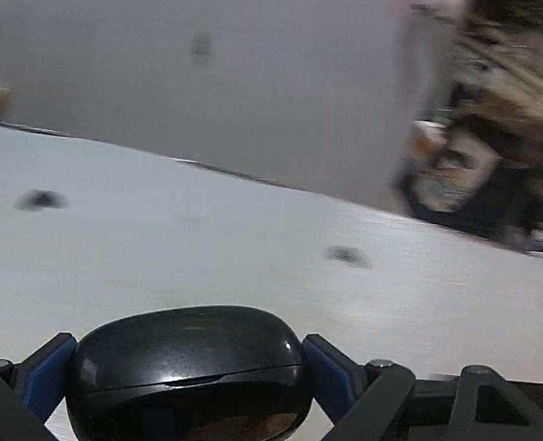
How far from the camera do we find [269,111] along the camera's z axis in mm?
1046

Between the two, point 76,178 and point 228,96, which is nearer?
point 76,178

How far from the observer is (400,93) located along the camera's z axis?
1044 mm

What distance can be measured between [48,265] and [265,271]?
156 mm

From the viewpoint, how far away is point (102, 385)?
0.10 metres

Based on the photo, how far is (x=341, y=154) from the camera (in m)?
1.12

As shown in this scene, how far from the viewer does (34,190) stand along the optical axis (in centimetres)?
32.2

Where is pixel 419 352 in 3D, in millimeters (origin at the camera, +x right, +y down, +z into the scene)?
(114, 97, 313)

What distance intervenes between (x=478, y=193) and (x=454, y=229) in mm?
124

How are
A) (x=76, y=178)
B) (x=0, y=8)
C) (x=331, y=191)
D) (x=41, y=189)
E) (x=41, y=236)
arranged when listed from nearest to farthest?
(x=41, y=236) → (x=41, y=189) → (x=76, y=178) → (x=0, y=8) → (x=331, y=191)

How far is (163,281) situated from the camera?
11.39 inches

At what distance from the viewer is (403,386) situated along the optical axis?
0.299 ft

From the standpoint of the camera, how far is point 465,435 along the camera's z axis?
68 mm

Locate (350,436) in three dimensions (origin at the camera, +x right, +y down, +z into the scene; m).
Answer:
(0.015, 0.038, 0.072)

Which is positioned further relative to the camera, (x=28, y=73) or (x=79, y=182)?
(x=28, y=73)

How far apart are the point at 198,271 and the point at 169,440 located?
202 mm

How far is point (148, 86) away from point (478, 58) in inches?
91.02

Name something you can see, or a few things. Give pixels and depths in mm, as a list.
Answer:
- white table (131,232): 318 mm
- glossy black oval case (188,384): 108 mm
